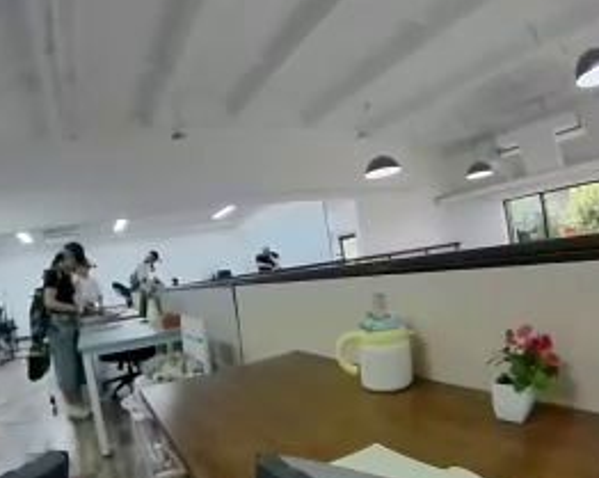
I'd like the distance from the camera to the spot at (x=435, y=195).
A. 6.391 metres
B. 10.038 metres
A
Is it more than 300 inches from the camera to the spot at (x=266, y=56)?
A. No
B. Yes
A
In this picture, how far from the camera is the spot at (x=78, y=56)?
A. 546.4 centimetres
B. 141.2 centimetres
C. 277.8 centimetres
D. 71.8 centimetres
C
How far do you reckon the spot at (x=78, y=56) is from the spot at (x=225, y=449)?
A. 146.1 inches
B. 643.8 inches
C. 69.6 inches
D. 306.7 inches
A
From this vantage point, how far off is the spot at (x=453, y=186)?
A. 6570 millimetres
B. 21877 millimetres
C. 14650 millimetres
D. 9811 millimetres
A
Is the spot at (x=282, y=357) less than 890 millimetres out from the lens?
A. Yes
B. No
B
